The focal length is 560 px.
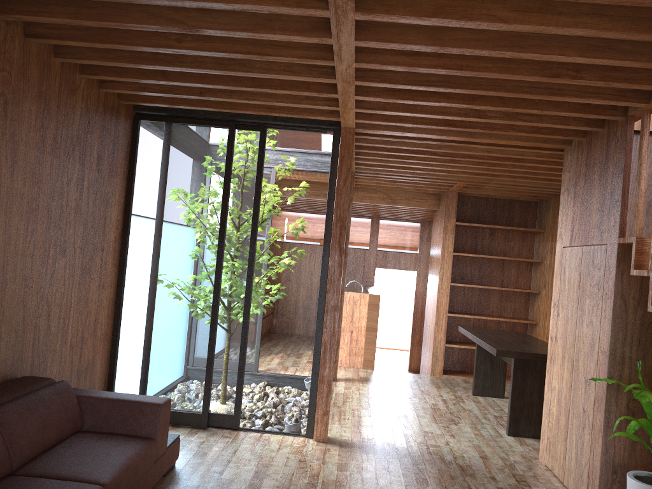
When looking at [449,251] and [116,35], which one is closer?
[116,35]

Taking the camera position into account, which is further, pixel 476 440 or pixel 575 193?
pixel 476 440

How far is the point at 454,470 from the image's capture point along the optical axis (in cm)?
374

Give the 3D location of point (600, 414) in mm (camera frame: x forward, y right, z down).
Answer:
(3228, 1518, 955)

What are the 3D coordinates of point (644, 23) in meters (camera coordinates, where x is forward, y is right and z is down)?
(2.17, 1.19, -0.86)

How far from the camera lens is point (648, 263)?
9.83 ft

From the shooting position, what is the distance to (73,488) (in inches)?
89.7

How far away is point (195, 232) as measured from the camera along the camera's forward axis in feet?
13.8

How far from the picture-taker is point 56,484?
230 cm

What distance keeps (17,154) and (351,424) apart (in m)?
3.11

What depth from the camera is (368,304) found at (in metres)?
7.03

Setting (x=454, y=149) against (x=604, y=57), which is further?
(x=454, y=149)

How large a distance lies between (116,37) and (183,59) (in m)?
0.38

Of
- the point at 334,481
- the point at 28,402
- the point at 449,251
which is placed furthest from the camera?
the point at 449,251

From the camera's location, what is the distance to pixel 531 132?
3840 millimetres

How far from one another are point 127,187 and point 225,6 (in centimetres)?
230

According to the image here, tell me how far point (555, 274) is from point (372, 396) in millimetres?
2317

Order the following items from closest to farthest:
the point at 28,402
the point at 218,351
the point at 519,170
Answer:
the point at 28,402 → the point at 218,351 → the point at 519,170

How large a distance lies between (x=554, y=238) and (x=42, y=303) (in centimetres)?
545

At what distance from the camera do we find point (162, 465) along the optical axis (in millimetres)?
3101

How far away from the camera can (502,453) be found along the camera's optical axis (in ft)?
13.8

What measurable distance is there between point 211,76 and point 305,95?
0.61 m

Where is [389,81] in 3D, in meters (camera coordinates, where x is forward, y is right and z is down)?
(3.04, 0.29, -0.89)
